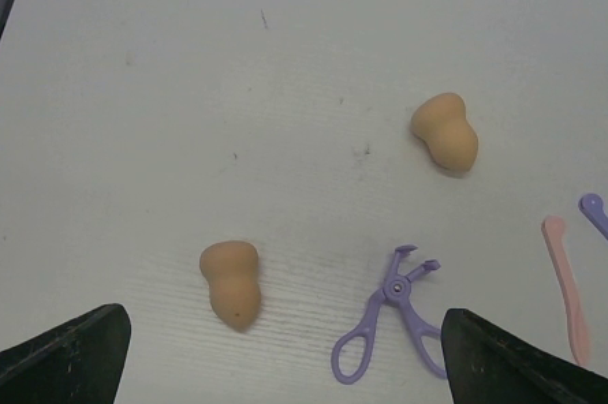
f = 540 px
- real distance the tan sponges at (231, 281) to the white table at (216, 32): 20.4 cm
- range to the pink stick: 36.8 cm
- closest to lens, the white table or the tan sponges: The tan sponges
